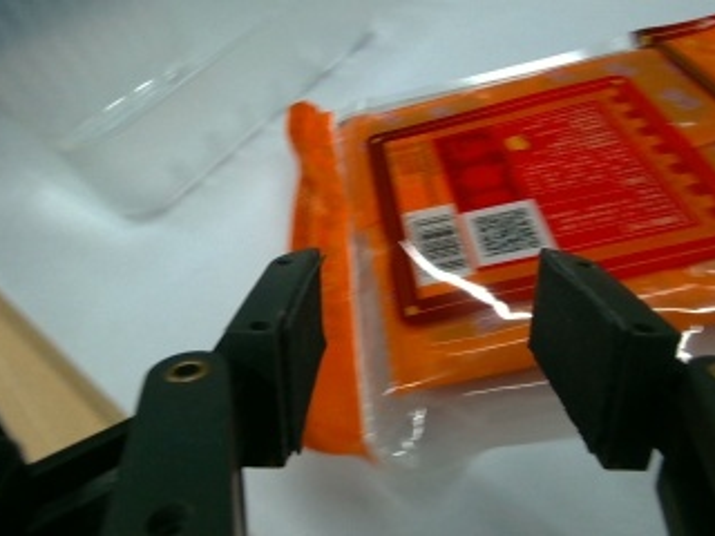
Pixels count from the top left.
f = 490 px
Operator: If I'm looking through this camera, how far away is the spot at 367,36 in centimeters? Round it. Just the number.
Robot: 33
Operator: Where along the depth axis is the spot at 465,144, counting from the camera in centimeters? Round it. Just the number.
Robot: 19
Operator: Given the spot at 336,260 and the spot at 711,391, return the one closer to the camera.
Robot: spot at 711,391
